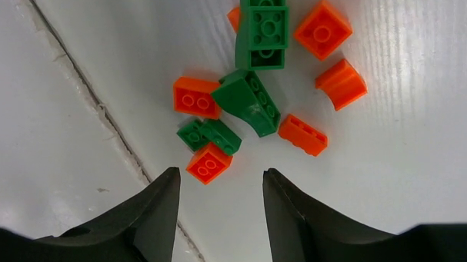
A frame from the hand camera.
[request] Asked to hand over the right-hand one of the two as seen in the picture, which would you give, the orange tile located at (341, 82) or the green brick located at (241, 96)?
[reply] the orange tile
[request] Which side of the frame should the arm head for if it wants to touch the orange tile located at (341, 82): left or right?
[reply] right
